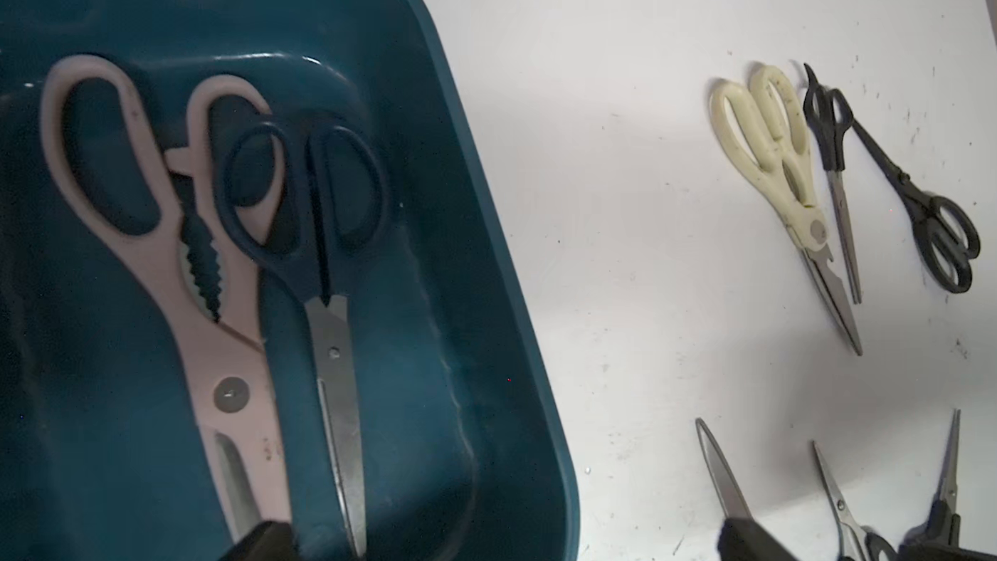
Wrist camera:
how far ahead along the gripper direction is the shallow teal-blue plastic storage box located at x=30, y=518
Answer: 3.5 cm.
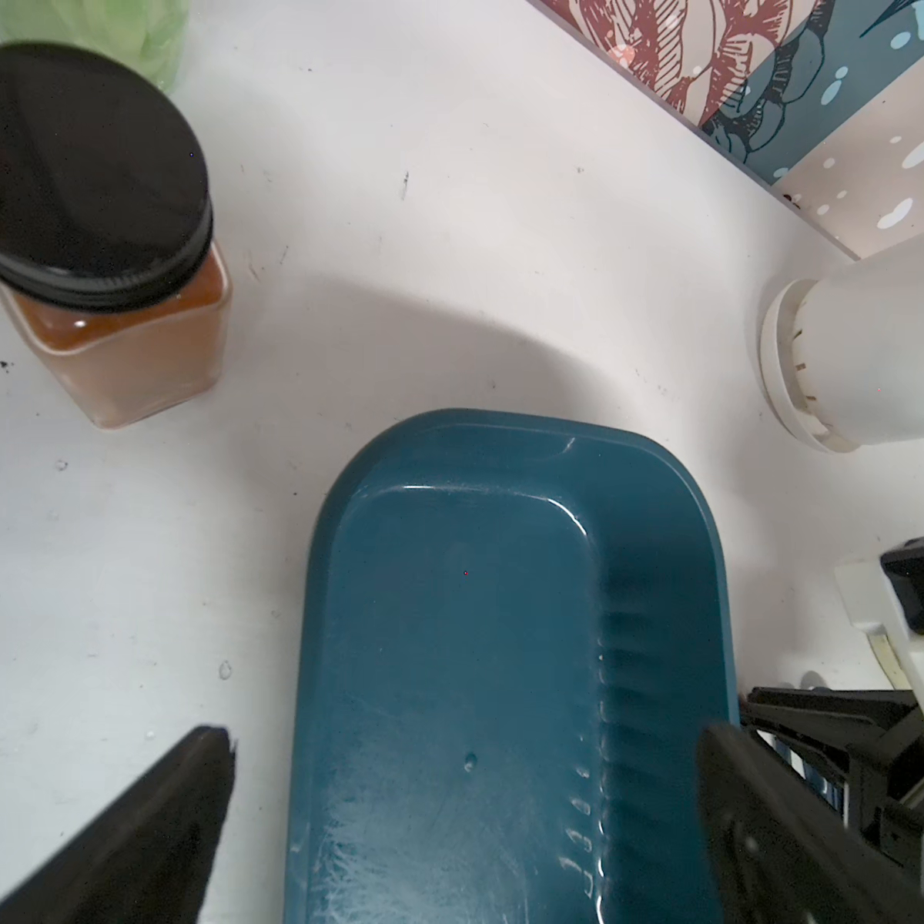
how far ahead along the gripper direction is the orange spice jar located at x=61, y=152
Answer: 4.1 cm.
